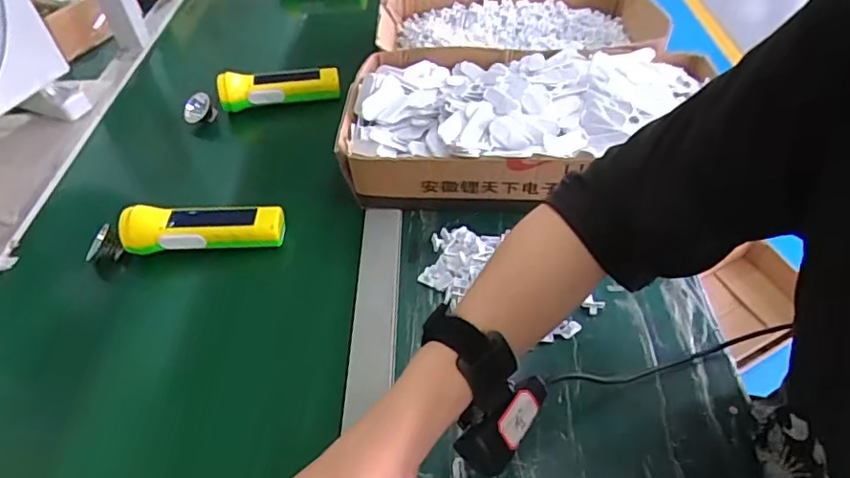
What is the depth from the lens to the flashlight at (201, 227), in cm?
61.2
